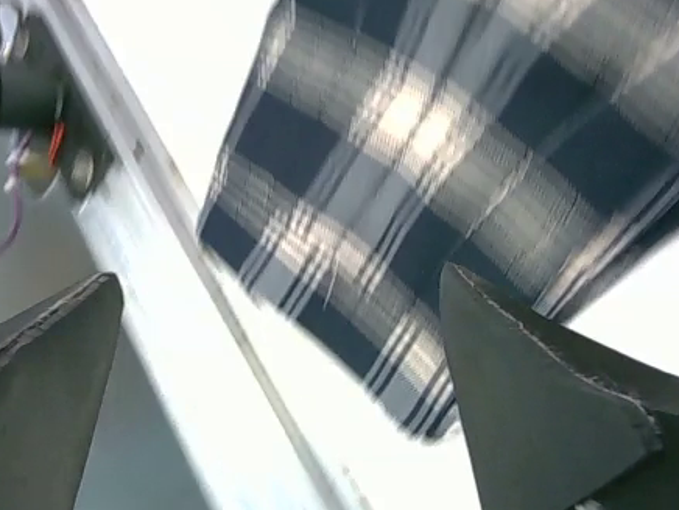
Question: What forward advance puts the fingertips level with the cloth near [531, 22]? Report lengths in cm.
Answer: about 14.6 cm

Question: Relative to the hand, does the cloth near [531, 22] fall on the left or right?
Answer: right

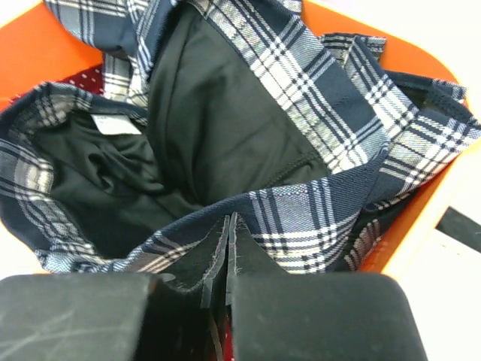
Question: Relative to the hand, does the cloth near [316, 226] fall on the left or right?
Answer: right

